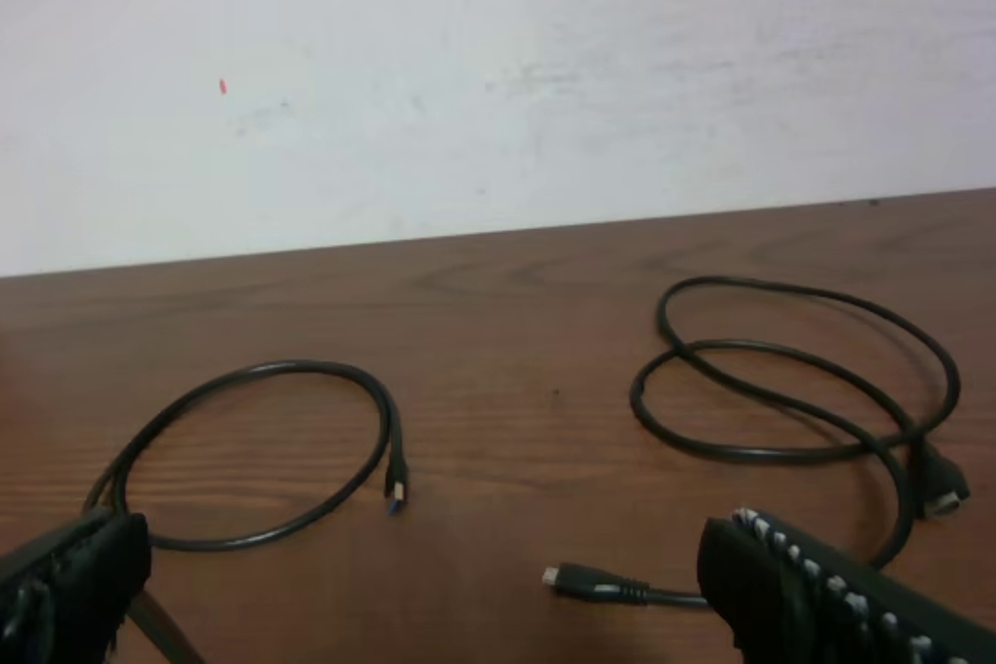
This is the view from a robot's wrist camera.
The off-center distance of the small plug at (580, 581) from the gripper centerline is 6.8 cm right.
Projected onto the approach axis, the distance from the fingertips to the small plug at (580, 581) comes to 12.2 cm.
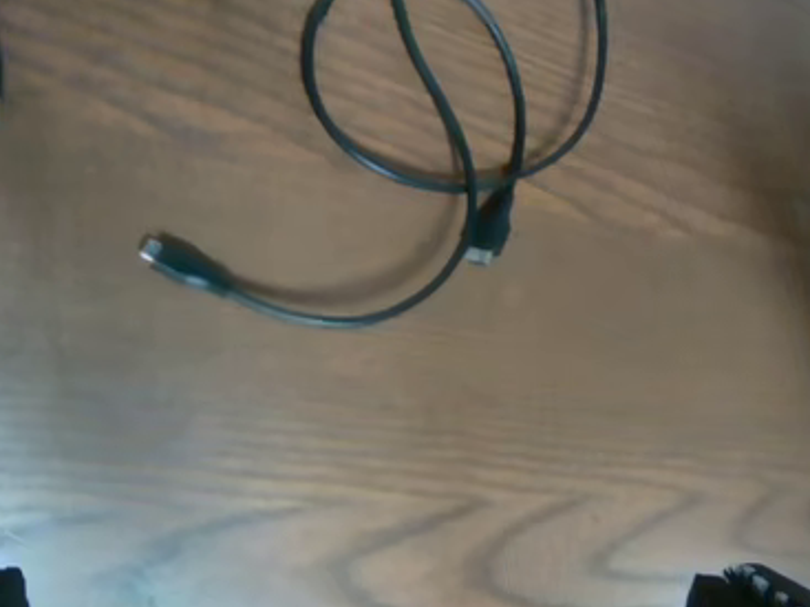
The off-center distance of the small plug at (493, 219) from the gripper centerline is 7.7 cm right.
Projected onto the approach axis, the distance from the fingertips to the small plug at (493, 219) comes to 34.3 cm.
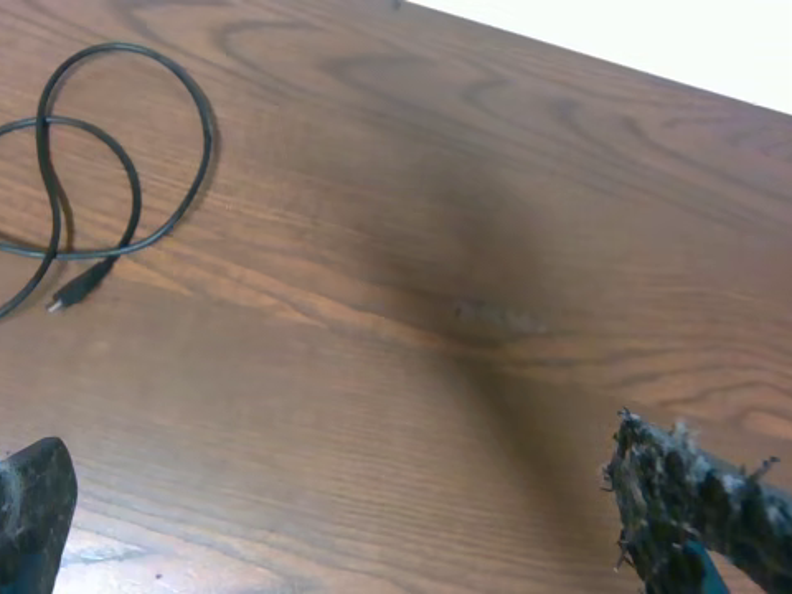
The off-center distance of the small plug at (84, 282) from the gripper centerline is 18.5 cm left.
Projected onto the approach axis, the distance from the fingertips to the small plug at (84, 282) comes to 29.8 cm.
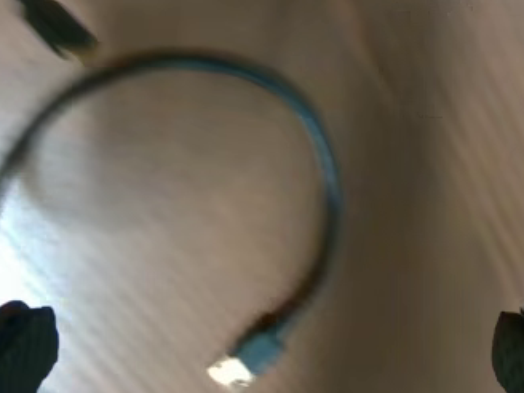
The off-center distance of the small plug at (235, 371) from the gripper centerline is 2.1 cm left.
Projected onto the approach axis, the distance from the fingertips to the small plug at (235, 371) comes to 10.4 cm.
